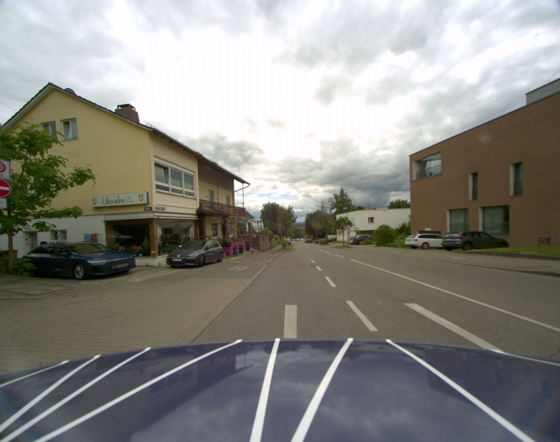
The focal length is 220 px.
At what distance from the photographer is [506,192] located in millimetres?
17750

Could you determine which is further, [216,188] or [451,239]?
[216,188]

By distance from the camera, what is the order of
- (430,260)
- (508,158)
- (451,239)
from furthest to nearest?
(508,158)
(451,239)
(430,260)

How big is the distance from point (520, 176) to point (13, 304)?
94.8 feet

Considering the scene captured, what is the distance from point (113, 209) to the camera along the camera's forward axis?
1145cm

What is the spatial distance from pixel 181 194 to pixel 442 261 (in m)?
16.4

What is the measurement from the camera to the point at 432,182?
24.7 m

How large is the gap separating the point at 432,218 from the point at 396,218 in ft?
87.9

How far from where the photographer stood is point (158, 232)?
11.9 m

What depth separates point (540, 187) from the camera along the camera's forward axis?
619 inches

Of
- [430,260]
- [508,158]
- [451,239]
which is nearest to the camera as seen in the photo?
[430,260]

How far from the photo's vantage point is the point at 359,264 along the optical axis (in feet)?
39.5

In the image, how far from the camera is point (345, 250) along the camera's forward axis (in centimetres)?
2432

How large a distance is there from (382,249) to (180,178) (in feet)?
69.6

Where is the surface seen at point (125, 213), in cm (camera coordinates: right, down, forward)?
(-817, -39, 1136)

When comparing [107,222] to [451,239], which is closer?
[107,222]

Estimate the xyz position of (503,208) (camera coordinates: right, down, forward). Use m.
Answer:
(18.72, -0.97, 18.36)

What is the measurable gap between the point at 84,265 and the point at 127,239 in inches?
319

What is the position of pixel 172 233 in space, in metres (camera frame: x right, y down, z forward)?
(-9.06, 1.08, 17.99)

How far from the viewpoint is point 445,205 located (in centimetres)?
2303

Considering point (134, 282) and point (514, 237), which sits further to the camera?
point (514, 237)

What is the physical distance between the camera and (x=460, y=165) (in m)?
21.4

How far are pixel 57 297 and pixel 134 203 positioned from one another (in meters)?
6.02
